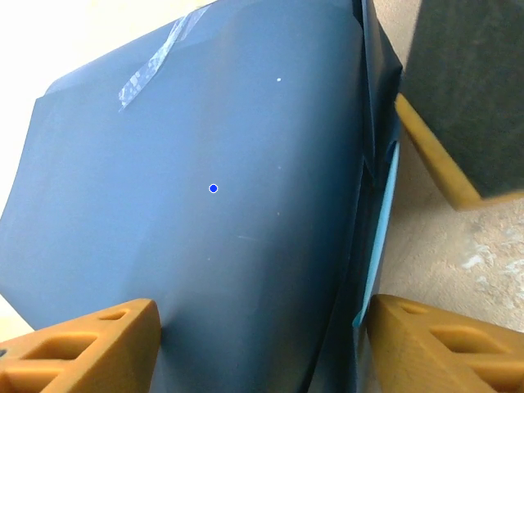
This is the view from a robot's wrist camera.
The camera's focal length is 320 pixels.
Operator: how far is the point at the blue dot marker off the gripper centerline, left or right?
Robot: left 15 mm
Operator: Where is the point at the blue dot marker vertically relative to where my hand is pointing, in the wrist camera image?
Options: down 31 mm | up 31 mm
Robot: up 31 mm
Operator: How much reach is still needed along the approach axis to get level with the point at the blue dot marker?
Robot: 18 mm
